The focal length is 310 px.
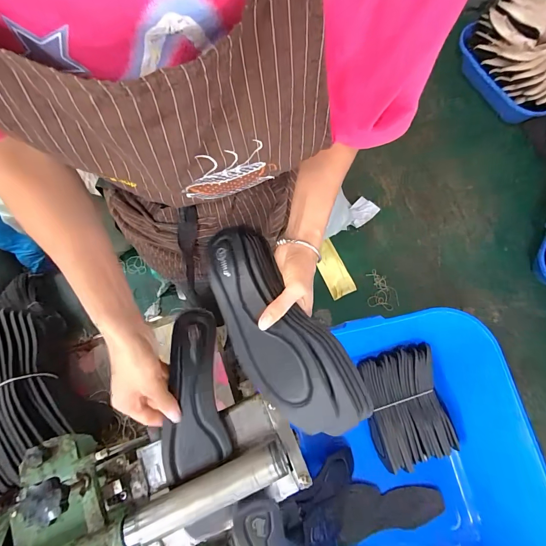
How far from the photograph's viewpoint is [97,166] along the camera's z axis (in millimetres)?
235

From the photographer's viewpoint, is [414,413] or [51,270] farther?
[51,270]

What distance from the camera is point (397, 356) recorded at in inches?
28.04

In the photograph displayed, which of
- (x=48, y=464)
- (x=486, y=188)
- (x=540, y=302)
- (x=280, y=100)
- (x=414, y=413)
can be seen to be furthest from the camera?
(x=486, y=188)

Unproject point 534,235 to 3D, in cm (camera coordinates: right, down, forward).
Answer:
(118.0, -17.0, 137.7)

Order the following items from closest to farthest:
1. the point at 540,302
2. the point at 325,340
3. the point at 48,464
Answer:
the point at 325,340 → the point at 48,464 → the point at 540,302

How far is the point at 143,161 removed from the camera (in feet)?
0.684

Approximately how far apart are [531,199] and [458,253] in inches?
17.80

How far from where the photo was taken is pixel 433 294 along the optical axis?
1.318 meters

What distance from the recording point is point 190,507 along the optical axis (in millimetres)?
318

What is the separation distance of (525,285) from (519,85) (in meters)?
0.900

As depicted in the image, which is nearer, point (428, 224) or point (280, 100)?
point (280, 100)

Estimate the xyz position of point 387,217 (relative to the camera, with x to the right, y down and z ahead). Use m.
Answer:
(0.532, -0.257, 1.437)

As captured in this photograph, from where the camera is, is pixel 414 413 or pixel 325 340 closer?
pixel 325 340

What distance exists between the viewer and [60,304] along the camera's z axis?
1.319m

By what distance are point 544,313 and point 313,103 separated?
1.564m

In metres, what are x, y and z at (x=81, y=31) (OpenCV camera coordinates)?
(-0.100, -0.127, 0.167)

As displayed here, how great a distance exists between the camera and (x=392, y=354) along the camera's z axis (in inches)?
28.25

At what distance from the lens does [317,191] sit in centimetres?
35.5

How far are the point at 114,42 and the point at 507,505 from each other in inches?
36.70

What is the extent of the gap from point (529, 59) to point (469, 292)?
1.027 meters

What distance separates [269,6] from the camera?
170mm

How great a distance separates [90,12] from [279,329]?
0.902 feet
